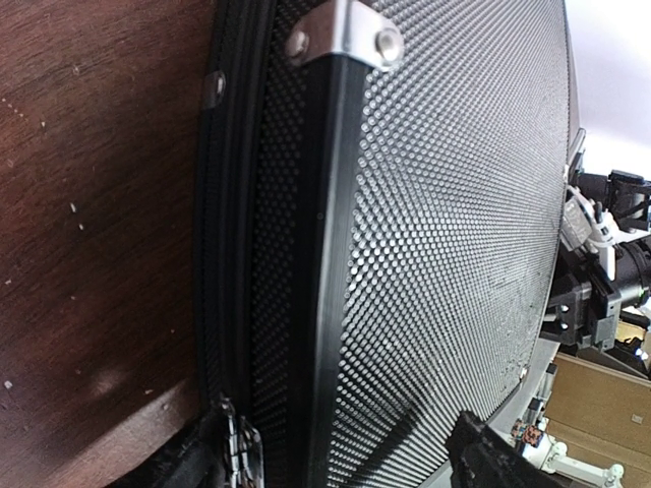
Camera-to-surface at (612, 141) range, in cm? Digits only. 51.9
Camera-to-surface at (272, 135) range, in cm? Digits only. 6.9
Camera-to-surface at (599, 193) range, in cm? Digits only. 42.1
